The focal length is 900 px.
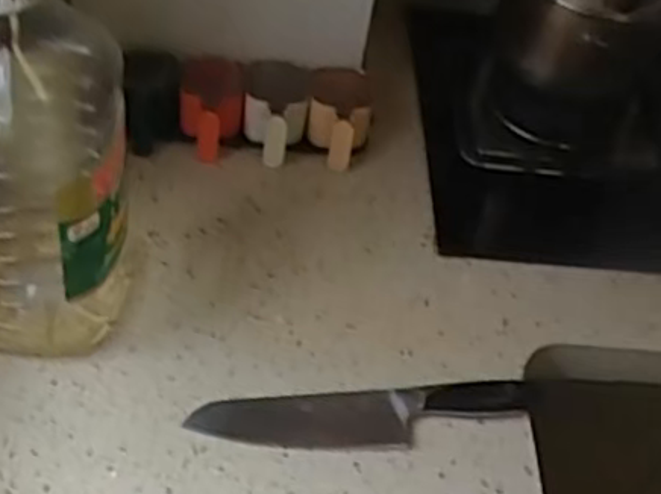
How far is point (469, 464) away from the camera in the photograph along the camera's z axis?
71.8 centimetres

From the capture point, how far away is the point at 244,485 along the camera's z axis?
2.224ft

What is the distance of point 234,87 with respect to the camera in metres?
0.905

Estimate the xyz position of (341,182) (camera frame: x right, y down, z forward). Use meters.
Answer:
(0.011, -0.066, 0.920)

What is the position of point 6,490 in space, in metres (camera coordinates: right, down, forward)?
(-0.236, 0.178, 0.651)

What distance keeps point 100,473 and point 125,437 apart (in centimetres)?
3.4

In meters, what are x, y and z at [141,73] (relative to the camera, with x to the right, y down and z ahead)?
(-0.187, -0.173, 0.885)

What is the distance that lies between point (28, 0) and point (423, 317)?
0.434 m

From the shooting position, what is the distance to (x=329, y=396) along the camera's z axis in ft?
2.441

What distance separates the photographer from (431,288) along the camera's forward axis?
0.837m

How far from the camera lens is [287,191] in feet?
2.967

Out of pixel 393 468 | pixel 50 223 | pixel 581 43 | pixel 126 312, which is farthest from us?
pixel 581 43

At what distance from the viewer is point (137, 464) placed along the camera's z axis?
68.0 centimetres

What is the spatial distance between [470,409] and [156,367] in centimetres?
25.9

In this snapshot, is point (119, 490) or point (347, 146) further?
point (347, 146)

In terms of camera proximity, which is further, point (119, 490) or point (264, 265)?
point (264, 265)

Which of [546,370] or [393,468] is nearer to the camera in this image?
[393,468]

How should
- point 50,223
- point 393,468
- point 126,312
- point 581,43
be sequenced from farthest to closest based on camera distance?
point 581,43 → point 126,312 → point 393,468 → point 50,223

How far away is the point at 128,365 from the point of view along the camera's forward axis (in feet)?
2.424

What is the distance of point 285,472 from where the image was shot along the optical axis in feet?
2.269

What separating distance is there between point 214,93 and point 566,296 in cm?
38.9

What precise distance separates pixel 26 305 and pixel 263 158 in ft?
0.997

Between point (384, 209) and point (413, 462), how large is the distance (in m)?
0.290
